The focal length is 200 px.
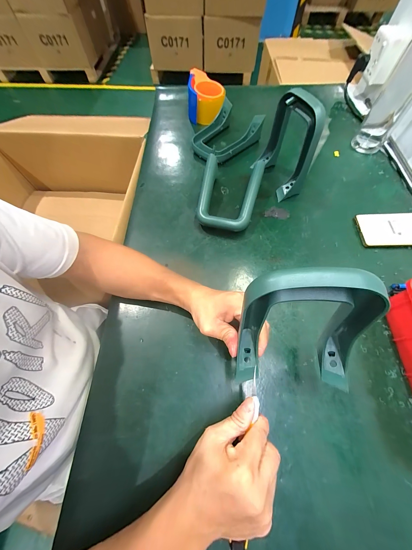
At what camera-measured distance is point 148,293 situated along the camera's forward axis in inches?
12.60

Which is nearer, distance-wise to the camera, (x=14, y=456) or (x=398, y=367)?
(x=14, y=456)

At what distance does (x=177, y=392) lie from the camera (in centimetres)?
29.6

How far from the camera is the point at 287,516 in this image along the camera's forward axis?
23.7cm

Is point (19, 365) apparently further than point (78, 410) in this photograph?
No

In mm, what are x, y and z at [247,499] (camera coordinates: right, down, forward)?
(36, 190, 173)

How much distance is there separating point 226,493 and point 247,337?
0.142 metres

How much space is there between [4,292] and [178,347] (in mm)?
223

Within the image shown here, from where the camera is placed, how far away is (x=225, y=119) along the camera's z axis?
0.544 metres

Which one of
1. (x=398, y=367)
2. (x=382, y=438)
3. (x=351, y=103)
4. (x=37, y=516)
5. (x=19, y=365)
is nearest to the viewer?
(x=19, y=365)

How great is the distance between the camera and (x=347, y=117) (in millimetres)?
583

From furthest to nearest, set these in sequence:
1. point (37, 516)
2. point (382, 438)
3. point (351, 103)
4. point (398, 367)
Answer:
point (351, 103), point (37, 516), point (398, 367), point (382, 438)

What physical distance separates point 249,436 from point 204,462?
0.051m

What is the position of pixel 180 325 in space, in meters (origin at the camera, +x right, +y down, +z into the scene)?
(-0.043, 0.083, 0.335)

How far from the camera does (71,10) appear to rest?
1.695 meters

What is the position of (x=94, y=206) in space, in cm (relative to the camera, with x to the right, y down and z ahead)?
(-38.7, -23.7, 71.1)

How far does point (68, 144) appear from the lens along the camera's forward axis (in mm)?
595

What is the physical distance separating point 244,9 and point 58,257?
8.451 feet

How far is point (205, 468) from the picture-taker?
19.6cm

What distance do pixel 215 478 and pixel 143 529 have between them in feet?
0.272

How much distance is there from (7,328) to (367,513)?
1.482 ft

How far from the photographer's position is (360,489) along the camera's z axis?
0.243 metres

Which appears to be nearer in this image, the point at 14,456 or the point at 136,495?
the point at 14,456
